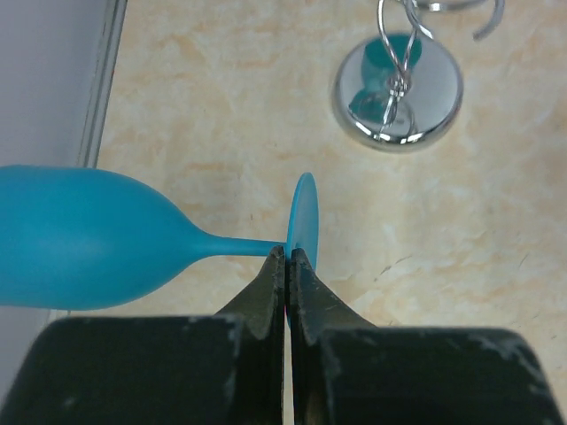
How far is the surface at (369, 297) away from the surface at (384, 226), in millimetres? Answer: ~79 mm.
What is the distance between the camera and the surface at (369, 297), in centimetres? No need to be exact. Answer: ~37 cm.
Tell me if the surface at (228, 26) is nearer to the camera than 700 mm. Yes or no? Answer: Yes.
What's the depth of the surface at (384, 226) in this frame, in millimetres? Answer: ~384 mm.
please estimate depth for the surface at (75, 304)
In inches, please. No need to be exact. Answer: ~6 in.
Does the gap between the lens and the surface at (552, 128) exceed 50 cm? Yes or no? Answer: No.
